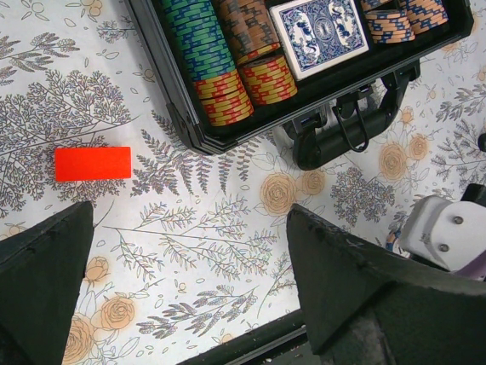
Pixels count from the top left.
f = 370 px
fingertips to the red block at 94,163 under 0.3 metres?
A) No
B) Yes
B
